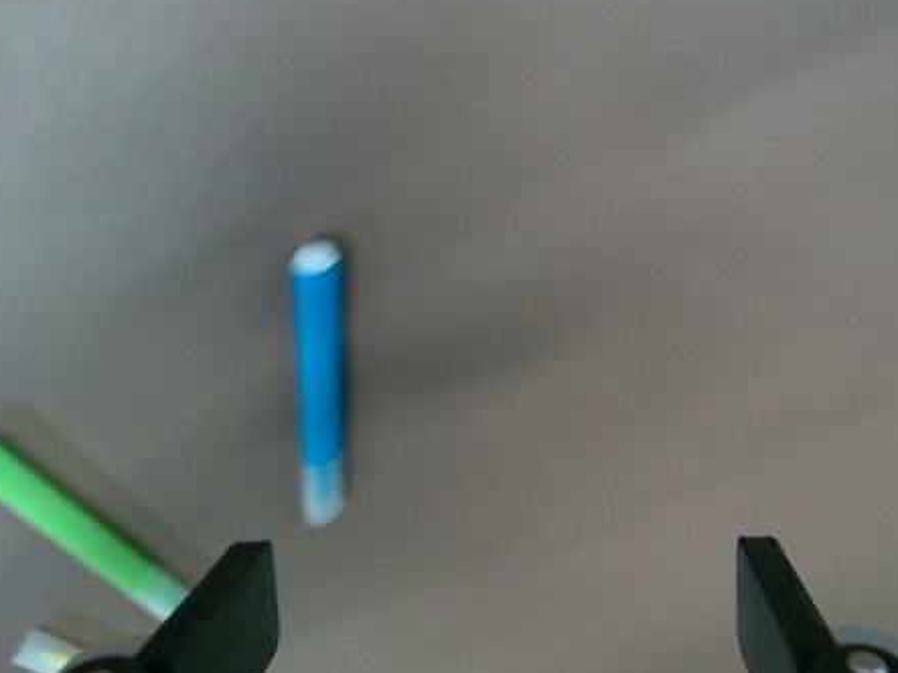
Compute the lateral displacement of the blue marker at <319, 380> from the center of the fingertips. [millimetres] left by 80 millimetres
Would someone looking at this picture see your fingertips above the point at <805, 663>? yes
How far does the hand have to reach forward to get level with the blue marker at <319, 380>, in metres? 0.140 metres
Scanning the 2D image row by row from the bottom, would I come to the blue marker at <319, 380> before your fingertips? no
